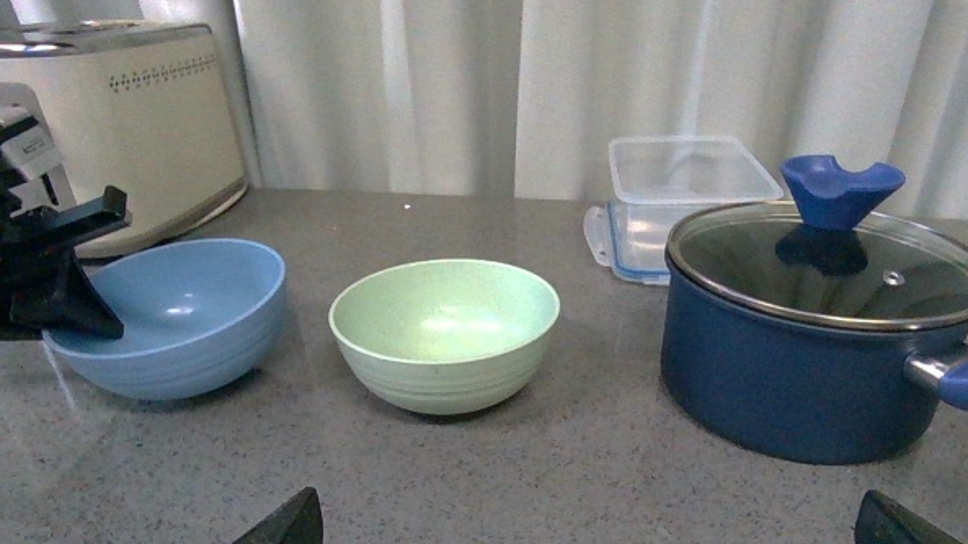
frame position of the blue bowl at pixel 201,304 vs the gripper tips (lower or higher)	higher
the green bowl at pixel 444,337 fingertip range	34 cm
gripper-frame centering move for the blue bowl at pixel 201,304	left by 23 cm, down by 12 cm
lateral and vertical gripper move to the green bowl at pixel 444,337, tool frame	left by 6 cm, down by 13 cm
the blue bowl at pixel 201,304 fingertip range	42 cm
